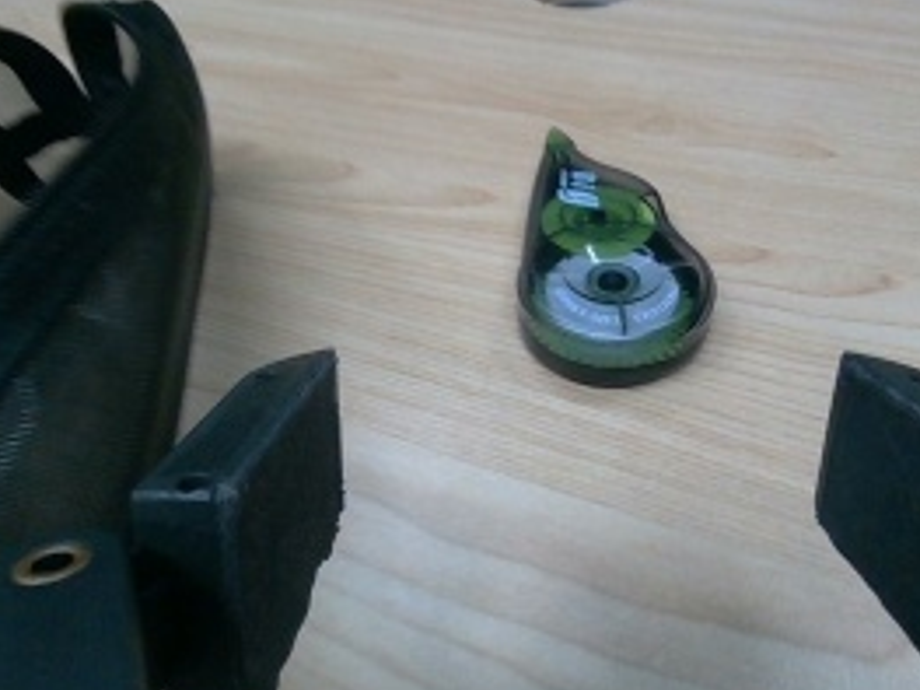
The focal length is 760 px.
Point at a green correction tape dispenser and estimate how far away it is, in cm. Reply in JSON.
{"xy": [613, 274], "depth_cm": 19.0}
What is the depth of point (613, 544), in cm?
15.6
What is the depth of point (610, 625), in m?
0.145
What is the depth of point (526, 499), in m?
0.164
